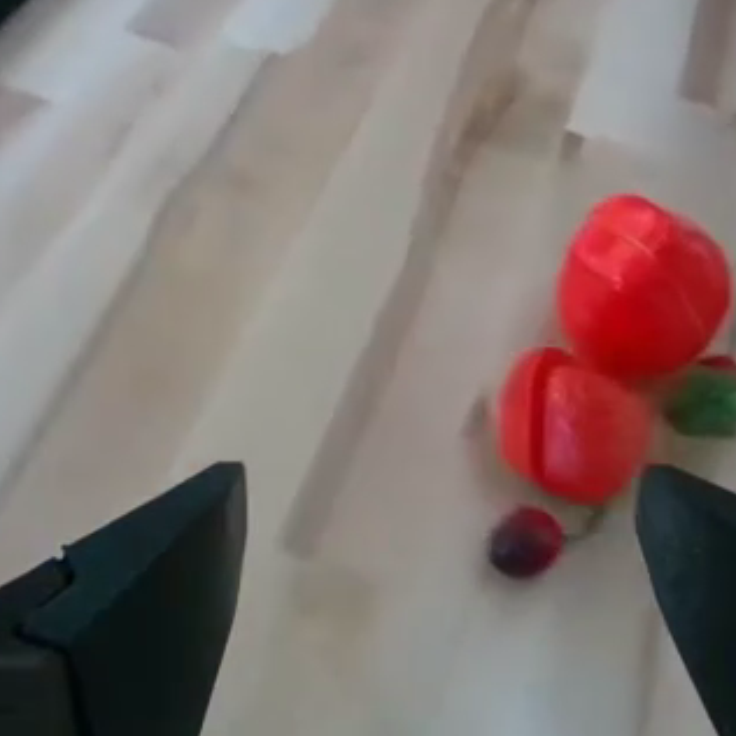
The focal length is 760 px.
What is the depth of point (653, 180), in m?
0.33
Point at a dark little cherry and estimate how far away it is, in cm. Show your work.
Position in the image: (527, 539)
Edge pixels: (498, 570), (551, 517)
Span in pixels = √((551 - 498)² + (570 - 517)²) = 75 px
Actual span ≈ 2.3 cm
Distance from the camera = focal length × actual span / span in pixels = 760 × 2.3 / 75 = 23.3 cm
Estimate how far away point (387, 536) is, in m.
0.24
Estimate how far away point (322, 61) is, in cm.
36.1
